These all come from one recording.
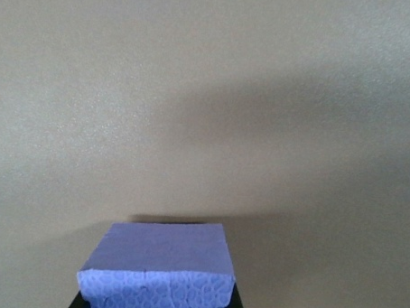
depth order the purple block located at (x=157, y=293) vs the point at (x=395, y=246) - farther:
The point at (x=395, y=246)
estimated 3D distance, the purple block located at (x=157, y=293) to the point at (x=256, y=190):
8.8 centimeters
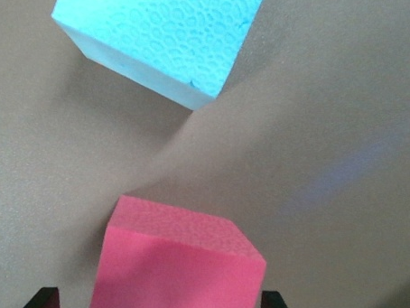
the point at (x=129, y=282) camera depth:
11.7 centimeters
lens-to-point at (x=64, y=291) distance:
17.1 centimeters
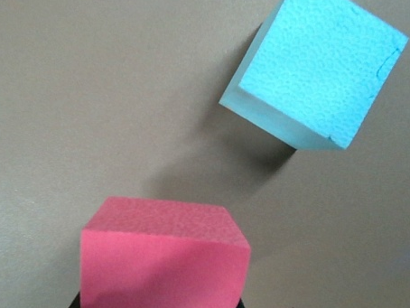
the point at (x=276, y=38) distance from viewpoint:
15.6 centimeters
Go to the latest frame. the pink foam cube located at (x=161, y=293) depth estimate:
11.5 centimeters
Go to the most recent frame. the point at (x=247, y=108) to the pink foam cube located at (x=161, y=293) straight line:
10.8 centimeters
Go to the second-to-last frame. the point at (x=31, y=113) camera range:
16.4 centimeters
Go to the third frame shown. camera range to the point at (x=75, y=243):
20.9 centimeters
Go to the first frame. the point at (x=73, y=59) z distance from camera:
18.8 centimeters
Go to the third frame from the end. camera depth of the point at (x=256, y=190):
19.7 centimeters
